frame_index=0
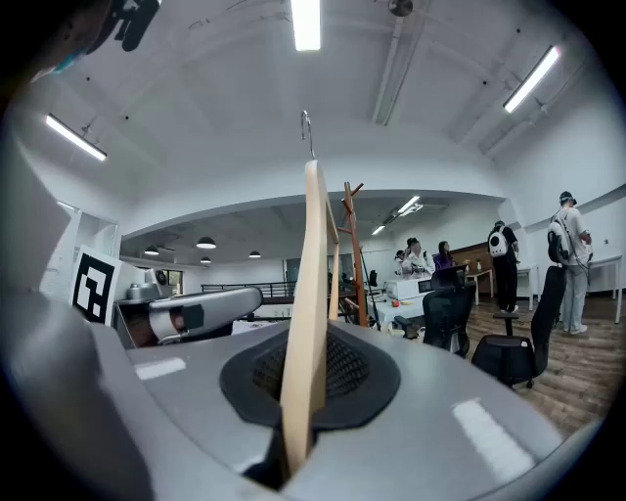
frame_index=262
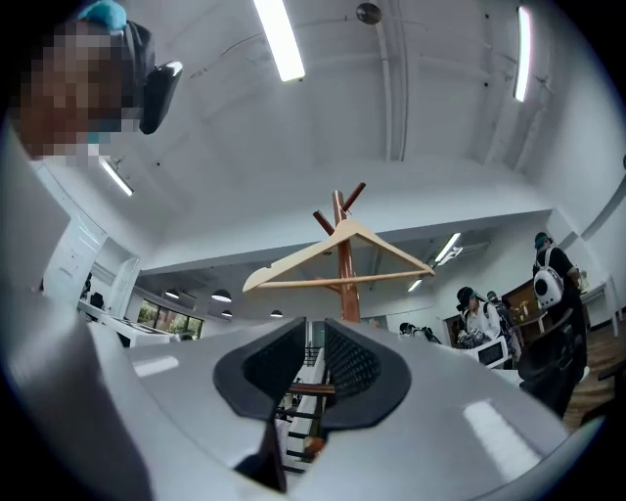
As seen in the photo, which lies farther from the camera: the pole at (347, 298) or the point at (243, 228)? The point at (243, 228) is deeper.
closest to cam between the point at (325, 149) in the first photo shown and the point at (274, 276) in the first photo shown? The point at (325, 149) in the first photo shown is nearer.
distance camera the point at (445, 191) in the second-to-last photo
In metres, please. Somewhere near 1.60 m.
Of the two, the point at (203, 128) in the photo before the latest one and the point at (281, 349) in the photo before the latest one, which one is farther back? The point at (203, 128) in the photo before the latest one, by depth.
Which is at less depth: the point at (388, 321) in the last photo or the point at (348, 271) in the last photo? The point at (348, 271) in the last photo.
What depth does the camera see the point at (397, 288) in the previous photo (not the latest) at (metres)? I'd estimate 1.75 m.
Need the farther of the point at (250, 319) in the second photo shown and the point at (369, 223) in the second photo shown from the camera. Farther: the point at (250, 319) in the second photo shown
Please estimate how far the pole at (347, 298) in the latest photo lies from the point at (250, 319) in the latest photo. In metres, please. 6.77 m
